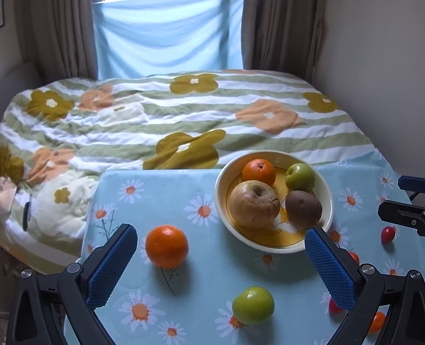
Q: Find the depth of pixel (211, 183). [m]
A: 0.365m
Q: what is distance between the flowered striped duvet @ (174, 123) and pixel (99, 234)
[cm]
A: 60.2cm
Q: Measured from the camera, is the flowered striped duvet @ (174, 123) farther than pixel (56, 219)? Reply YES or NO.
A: YES
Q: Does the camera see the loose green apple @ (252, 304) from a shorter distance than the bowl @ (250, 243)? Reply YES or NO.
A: YES
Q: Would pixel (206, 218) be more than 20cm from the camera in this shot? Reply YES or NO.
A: YES
